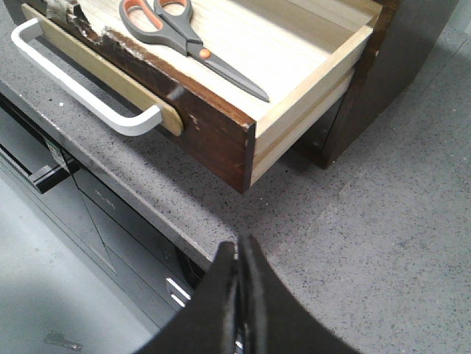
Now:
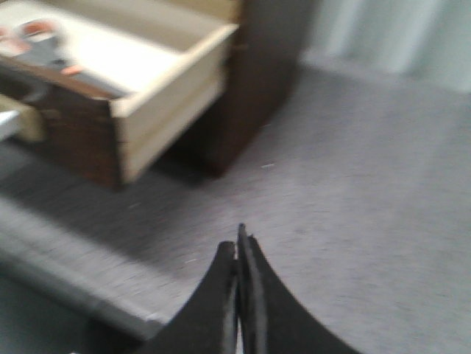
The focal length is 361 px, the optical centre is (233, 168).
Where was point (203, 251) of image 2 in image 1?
[300, 243]
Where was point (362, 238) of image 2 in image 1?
[468, 266]
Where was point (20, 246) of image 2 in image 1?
[144, 203]
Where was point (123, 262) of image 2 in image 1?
[227, 237]
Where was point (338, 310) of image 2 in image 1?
[426, 336]
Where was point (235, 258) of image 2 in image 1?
on the gripper
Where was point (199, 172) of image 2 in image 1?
[306, 157]
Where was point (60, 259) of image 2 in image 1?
[175, 222]
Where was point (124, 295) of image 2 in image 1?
hidden
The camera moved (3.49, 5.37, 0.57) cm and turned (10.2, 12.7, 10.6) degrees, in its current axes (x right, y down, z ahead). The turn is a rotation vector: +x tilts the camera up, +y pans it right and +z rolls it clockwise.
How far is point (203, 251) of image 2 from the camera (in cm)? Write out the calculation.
Same point in image 1: (300, 243)
Lens distortion: small
Corrected for the turn = (300, 243) rotated by (-10.2, -12.7, -10.6) degrees = (240, 304)
Shift in y = 304 - 251 = 53 px
Pixels from centre = 304 - 168 = 136 px
Depth = (focal length * move down - pixels from centre * move ahead) / shift = (361 * 5.37 - 136 * 0.57) / 53 = (1938.57 - 77.52) / 53 = 1861.05 / 53 = 35.1 cm
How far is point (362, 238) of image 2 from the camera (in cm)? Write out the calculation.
Same point in image 1: (468, 266)
Lens distortion: small
Corrected for the turn = (468, 266) rotated by (-10.2, -12.7, -10.6) degrees = (394, 287)
Shift in y = 287 - 238 = 49 px
Pixels from centre = 287 - 168 = 119 px
Depth = (focal length * move down - pixels from centre * move ahead) / shift = (361 * 5.37 - 119 * 0.57) / 49 = (1938.57 - 67.83) / 49 = 1870.74 / 49 = 38.2 cm
